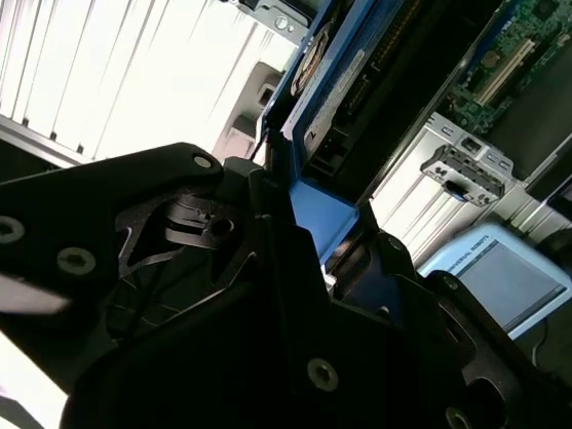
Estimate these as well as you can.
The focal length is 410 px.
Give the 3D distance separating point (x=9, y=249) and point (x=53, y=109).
57.3 centimeters
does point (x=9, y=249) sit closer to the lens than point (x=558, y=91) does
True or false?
True
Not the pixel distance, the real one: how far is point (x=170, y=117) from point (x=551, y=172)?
45.0 centimeters
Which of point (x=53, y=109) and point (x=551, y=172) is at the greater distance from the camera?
Point (x=53, y=109)
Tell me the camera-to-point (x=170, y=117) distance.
54.6 centimeters
